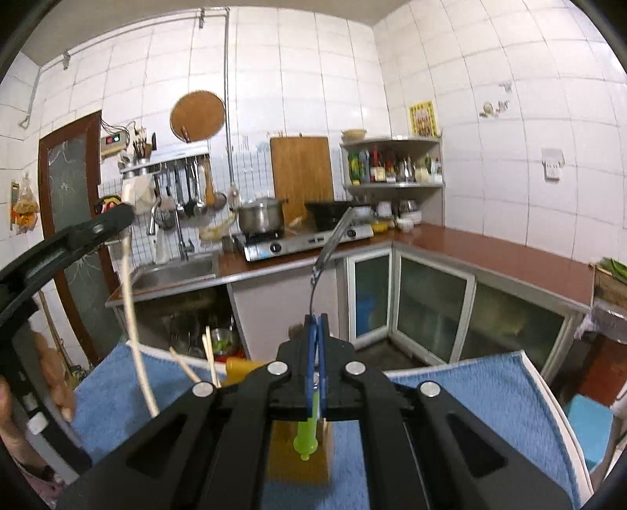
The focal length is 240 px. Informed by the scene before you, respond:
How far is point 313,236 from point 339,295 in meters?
0.380

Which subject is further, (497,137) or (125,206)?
(497,137)

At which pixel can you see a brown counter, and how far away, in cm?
(490, 255), 92.2 cm

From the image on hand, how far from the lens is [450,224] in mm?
1517

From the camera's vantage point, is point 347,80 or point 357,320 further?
point 347,80

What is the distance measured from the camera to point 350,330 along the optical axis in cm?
136.8

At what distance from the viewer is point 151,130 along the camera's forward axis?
3.670 ft

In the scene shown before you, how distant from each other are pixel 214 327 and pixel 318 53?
214.5 centimetres

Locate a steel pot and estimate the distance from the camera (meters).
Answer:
[261,216], 1.182 meters

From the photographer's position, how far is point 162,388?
1.247ft

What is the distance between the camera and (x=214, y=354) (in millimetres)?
1136

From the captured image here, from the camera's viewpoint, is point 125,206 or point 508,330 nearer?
point 125,206

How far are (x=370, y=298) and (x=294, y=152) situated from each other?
1.072m

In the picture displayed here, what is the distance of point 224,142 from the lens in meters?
1.340

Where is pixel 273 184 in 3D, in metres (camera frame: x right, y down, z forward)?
(-0.270, -0.491, 1.545)

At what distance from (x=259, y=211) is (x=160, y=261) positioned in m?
0.739

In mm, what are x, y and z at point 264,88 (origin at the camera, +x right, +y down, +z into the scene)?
(-339, -1165, 1345)

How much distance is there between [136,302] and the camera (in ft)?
2.964

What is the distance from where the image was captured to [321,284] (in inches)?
50.30
